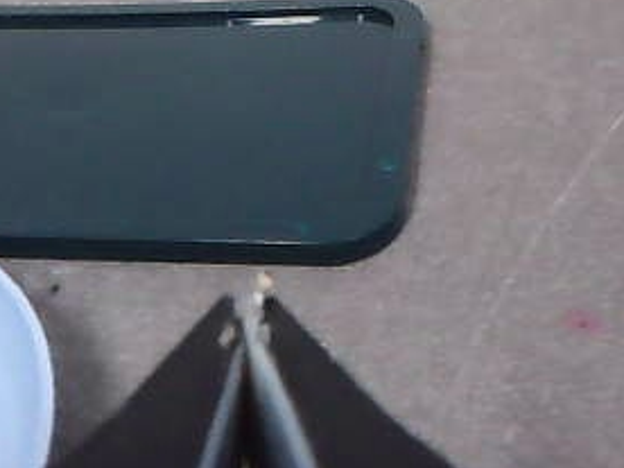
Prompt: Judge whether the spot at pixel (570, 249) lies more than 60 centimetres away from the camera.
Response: no

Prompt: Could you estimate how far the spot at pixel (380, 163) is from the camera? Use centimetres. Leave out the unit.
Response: 34.4

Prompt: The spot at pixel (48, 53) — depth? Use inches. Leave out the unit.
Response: 17.0

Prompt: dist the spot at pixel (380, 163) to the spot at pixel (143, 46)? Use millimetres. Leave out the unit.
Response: 140

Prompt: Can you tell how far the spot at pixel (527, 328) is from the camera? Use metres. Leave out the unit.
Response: 0.292

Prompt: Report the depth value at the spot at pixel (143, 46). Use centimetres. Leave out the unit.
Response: 42.8

